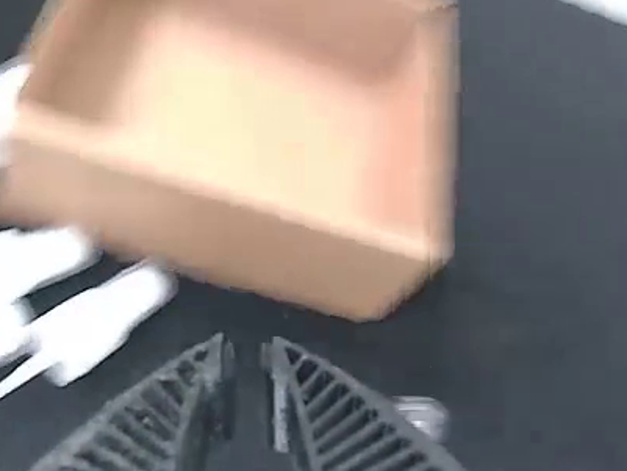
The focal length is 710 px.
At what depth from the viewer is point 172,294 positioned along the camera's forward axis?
0.830ft

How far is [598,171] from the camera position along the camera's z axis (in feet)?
1.22

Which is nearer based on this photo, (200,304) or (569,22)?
(200,304)

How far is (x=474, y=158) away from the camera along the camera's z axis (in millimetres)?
343

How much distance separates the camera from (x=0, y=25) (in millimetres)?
279

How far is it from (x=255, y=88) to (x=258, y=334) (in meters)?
0.12

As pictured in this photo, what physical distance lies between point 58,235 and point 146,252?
0.03 m

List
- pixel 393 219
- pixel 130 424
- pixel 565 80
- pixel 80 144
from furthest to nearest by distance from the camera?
pixel 565 80
pixel 393 219
pixel 80 144
pixel 130 424

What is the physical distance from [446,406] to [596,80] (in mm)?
234

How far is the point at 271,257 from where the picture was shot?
0.830ft

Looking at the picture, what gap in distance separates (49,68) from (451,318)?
0.18 m

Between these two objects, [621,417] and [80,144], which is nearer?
[80,144]

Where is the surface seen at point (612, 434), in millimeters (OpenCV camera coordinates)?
(121, 81, 293)

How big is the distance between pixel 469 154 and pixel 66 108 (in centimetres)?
18.5

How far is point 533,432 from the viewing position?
0.28m

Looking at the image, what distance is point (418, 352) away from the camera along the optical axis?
10.93 inches

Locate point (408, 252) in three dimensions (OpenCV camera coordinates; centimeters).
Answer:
(3.3, 0.6, 24.5)

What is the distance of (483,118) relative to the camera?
1.181 ft

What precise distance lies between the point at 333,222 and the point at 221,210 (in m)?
0.04

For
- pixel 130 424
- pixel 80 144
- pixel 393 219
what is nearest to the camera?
pixel 130 424

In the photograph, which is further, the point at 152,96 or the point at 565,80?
the point at 565,80

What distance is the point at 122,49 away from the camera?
0.30m

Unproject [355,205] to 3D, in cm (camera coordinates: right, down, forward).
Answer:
(1.8, -1.3, 30.0)
